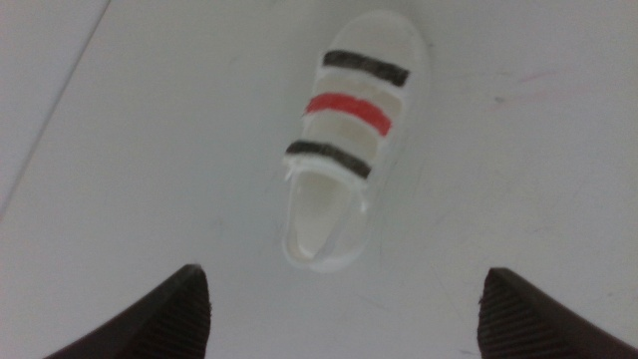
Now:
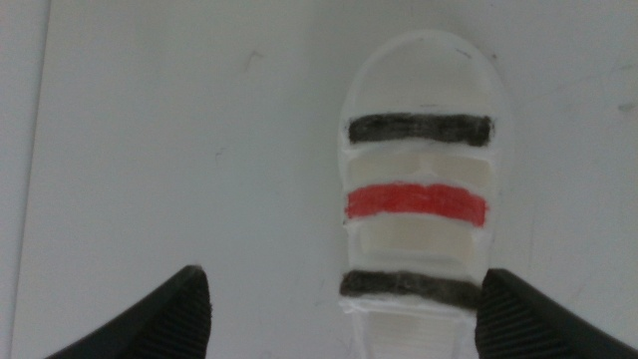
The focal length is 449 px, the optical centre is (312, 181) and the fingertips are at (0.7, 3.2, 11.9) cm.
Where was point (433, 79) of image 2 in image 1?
[385, 42]
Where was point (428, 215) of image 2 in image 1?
[353, 116]
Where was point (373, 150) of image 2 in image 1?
[335, 72]
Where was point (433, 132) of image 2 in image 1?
[374, 69]
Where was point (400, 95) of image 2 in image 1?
[362, 46]
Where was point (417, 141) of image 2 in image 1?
[363, 72]
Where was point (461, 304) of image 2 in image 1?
[355, 170]
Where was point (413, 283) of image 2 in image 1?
[330, 150]
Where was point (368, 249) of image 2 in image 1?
[312, 131]
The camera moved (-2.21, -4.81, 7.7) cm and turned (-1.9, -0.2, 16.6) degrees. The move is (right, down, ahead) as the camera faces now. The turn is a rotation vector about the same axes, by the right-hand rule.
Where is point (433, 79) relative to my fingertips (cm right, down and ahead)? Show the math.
Match in image 1: (385, 42)
Lens distortion: small
Corrected for the turn = (385, 42) rotated by (1.9, 0.2, -16.6) degrees = (342, 10)
Shift in x = 342 − 433 = -91 px
Pixels from centre = 342 − 312 = 30 px
Depth = (focal length × move right − pixels from centre × move ahead) ÷ shift = (449 × (-2.21) − 30 × 7.7) ÷ (-91) = (-992.29 − 231) ÷ (-91) = -1223.29 ÷ (-91) = 13.4 cm
Right of the camera = (x − centre x) × depth ÷ focal length = (433 − 312) × 13.4 ÷ 449 = 3.6 cm
Down from the camera = (y − centre y) × depth ÷ focal length = (79 − 181) × 13.4 ÷ 449 = -3.0 cm
From the fingertips = (right, down, depth) − fingertips = (3.6, -3.0, 13.4) − (0.7, 3.2, 11.9) = (2.9, -6.2, 1.5) cm
Between the fingers? no
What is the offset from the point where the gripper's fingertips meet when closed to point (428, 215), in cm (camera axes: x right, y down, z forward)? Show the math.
Match in image 1: (353, 116)
Lens distortion: small
Corrected for the turn = (353, 116) rotated by (1.9, 0.2, -16.6) degrees = (332, 92)
Shift in y = 92 − 215 = -123 px
Pixels from centre = 92 − 181 = -89 px
Depth = (focal length × move down − pixels from centre × move ahead) ÷ shift = (449 × (-4.81) − (-89) × 7.7) ÷ (-123) = (-2159.69 − (-685.3)) ÷ (-123) = -1474.39 ÷ (-123) = 12.0 cm
Right of the camera = (x − centre x) × depth ÷ focal length = (428 − 312) × 12.0 ÷ 449 = 3.1 cm
Down from the camera = (y − centre y) × depth ÷ focal length = (215 − 181) × 12.0 ÷ 449 = 0.9 cm
From the fingertips = (right, down, depth) − fingertips = (3.1, 0.9, 12.0) − (0.7, 3.2, 11.9) = (2.4, -2.3, 0.1) cm
Between the fingers? no
